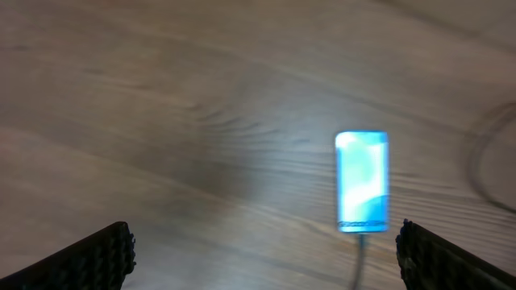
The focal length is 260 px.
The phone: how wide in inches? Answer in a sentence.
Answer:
The estimated width of the phone is 3.2 inches.
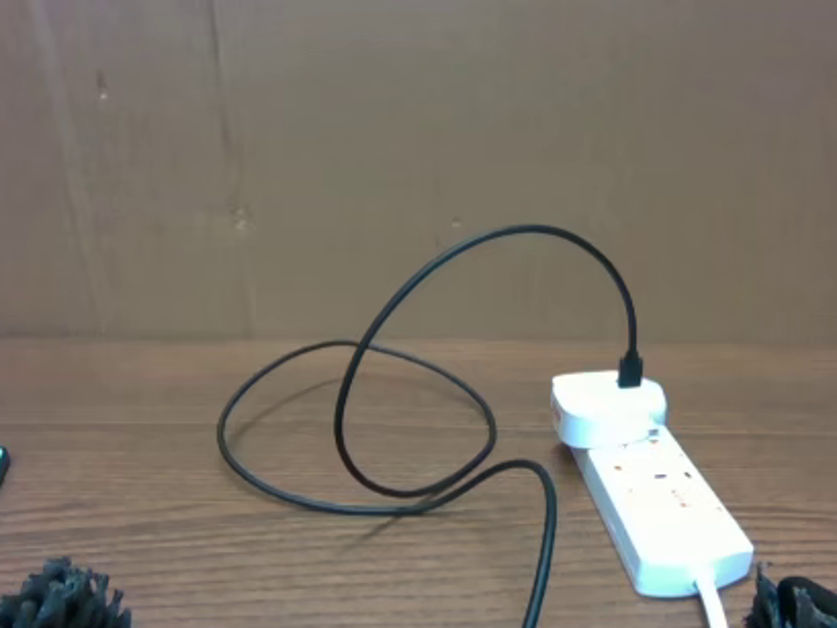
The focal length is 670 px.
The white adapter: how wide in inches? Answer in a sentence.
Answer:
The estimated width of the white adapter is 2.8 inches.
